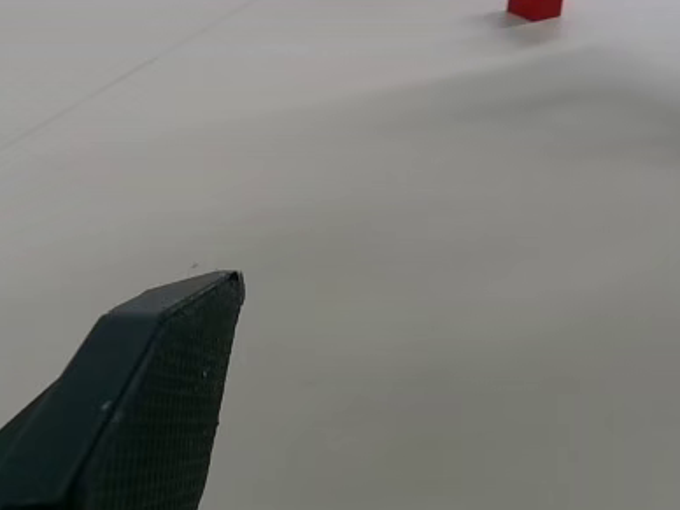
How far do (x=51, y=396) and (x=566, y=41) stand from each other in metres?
0.487

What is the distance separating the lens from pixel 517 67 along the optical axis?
446 millimetres

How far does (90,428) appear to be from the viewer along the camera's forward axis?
2.52 inches

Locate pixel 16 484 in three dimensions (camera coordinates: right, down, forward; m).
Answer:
(-0.026, 0.019, 0.060)

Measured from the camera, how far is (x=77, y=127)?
392mm

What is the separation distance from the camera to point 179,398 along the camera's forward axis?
0.080 metres

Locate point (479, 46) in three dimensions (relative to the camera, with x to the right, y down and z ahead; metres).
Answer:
(0.098, -0.147, 0.479)

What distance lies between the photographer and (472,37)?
0.496m

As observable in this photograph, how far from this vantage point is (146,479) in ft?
0.233

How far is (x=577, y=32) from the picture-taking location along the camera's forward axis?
1.639 feet

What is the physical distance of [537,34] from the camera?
49.9 centimetres

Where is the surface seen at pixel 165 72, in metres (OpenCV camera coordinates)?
(-0.109, -0.115, 0.453)

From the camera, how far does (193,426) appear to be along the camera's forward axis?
3.32 inches
